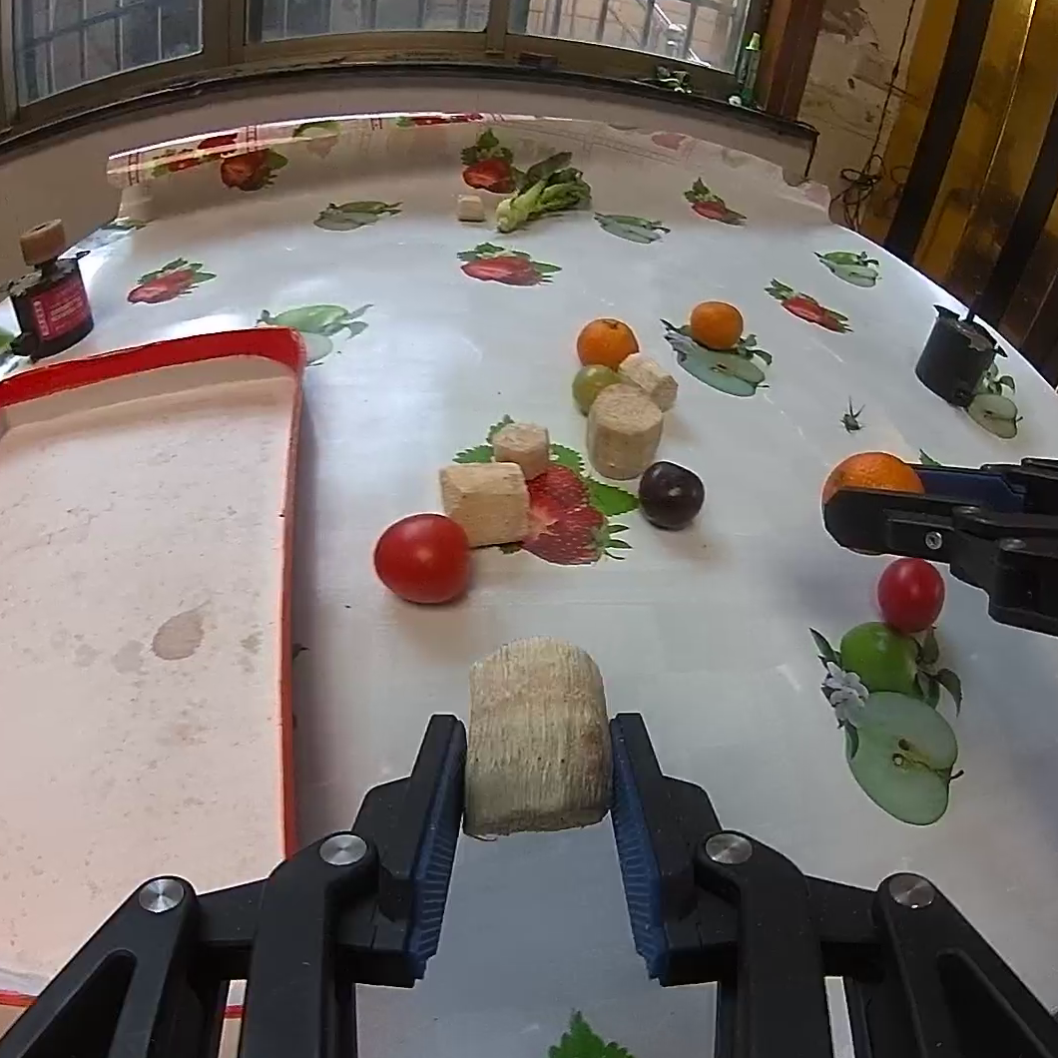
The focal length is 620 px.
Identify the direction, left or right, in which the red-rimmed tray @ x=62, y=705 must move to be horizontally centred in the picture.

right

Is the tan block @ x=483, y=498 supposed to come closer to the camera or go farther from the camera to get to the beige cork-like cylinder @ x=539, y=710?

closer

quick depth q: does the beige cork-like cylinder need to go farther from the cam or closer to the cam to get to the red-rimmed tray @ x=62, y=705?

farther

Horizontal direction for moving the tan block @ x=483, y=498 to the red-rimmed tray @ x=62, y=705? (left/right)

left

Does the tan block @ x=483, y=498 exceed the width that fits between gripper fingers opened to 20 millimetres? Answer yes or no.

yes

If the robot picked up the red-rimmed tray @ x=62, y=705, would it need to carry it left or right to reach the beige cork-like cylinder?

right

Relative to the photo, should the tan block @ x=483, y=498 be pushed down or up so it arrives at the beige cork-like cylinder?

down

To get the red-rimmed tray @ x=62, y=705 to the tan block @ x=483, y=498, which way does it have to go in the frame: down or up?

up

